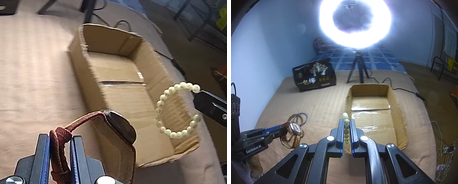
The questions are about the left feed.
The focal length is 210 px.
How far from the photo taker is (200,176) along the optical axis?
0.404 meters

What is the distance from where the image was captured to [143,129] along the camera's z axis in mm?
370

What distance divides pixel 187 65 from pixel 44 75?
1382 mm

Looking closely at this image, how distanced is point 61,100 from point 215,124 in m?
1.254

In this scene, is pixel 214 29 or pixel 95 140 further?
pixel 214 29

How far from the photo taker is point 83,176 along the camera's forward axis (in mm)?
81

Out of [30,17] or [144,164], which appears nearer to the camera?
[144,164]

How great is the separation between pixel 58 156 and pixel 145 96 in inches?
13.38

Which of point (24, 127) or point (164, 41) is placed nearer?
point (24, 127)

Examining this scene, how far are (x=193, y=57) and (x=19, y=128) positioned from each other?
5.531 ft

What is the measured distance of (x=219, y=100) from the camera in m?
0.174

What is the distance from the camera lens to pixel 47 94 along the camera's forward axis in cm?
31.3

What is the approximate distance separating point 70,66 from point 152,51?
0.179 meters

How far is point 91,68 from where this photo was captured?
304 millimetres

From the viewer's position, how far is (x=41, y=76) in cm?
32.8

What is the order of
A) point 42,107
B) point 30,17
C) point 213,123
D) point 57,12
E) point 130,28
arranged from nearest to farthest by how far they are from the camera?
1. point 42,107
2. point 30,17
3. point 57,12
4. point 130,28
5. point 213,123

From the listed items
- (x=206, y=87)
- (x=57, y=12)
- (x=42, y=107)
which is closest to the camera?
(x=42, y=107)

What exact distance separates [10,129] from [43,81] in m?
0.104

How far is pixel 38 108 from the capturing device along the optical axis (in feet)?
0.953

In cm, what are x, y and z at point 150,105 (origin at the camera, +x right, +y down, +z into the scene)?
(7.6, 2.6, 42.6)

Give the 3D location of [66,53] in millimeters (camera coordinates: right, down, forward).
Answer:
(-88, -75, 392)

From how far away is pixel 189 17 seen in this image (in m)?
2.336

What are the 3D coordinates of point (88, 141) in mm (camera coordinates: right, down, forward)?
(-34, 73, 304)
